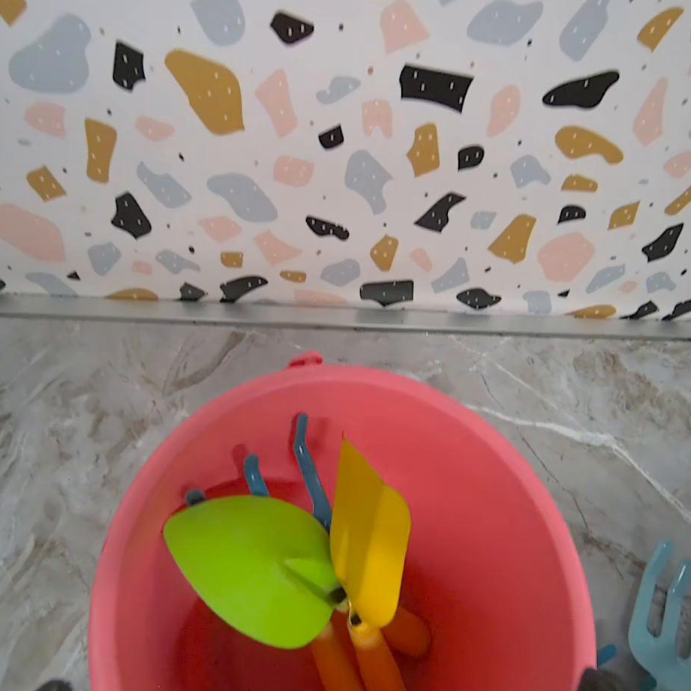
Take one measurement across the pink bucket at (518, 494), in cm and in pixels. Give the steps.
True span ≈ 20.8 cm
Edge pixels: (91, 600), (590, 600)
Span in the image = 590 − 91 = 499 px
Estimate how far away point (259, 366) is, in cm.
46.4
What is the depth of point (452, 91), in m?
0.354
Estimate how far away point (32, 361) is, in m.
0.444
